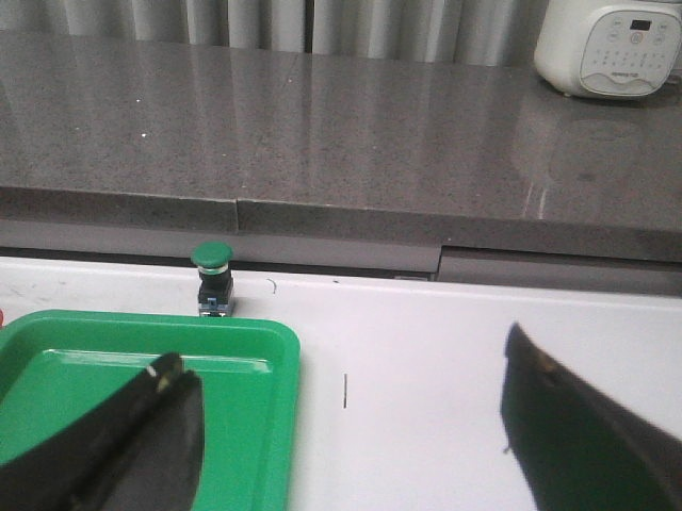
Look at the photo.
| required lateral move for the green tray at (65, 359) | Left. |
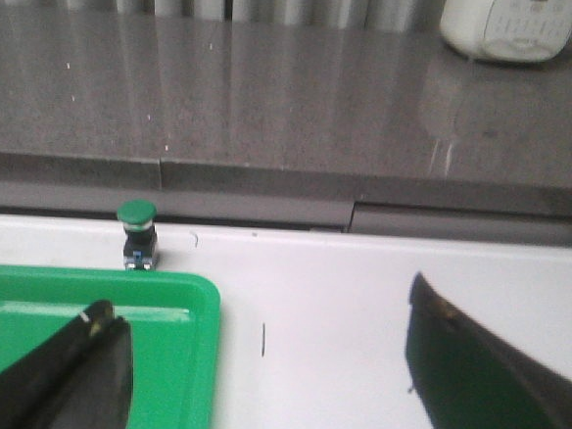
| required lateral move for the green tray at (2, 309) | Left. |
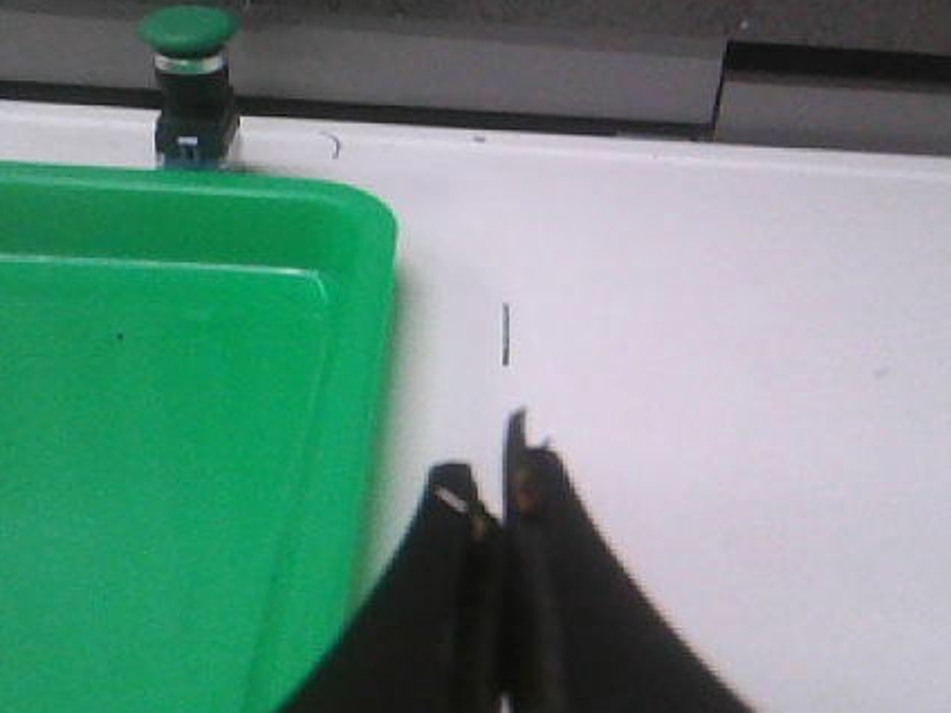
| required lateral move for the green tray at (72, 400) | Left. |
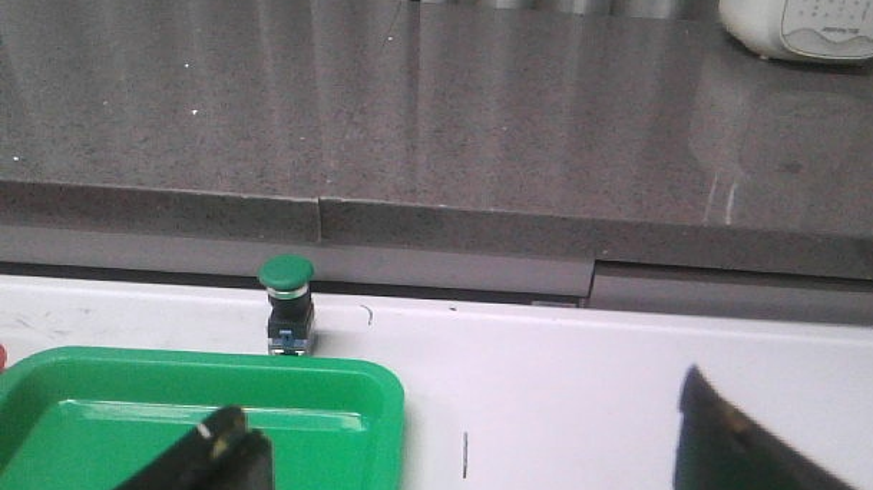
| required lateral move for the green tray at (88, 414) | Left. |
